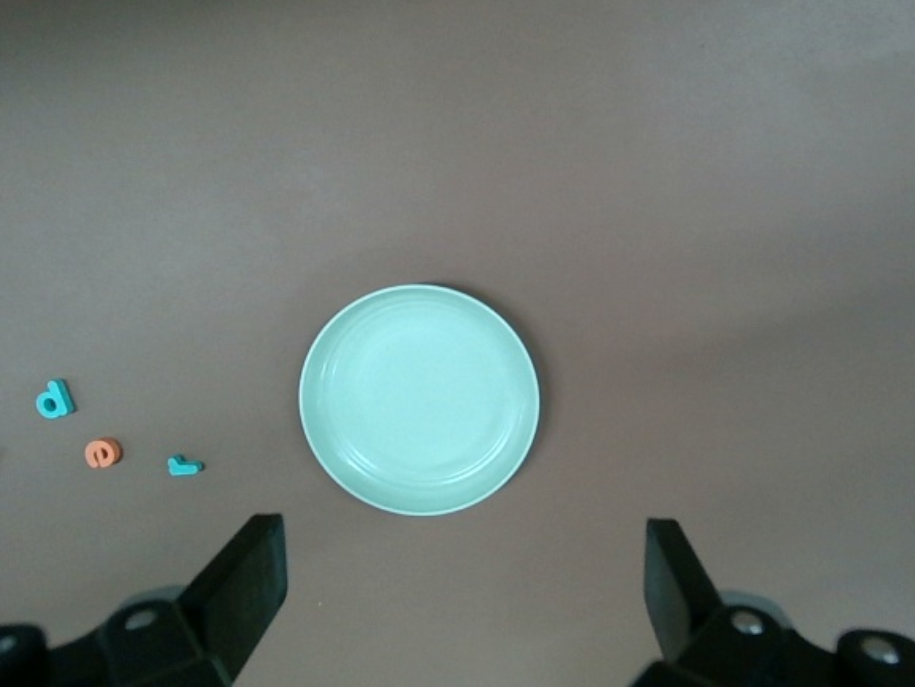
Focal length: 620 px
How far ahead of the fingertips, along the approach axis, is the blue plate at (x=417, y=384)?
14.2 in.
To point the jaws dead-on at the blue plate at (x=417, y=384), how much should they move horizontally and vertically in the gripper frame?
Left by 2.6 in, down by 1.9 in.
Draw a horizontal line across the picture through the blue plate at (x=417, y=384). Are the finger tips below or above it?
Below.
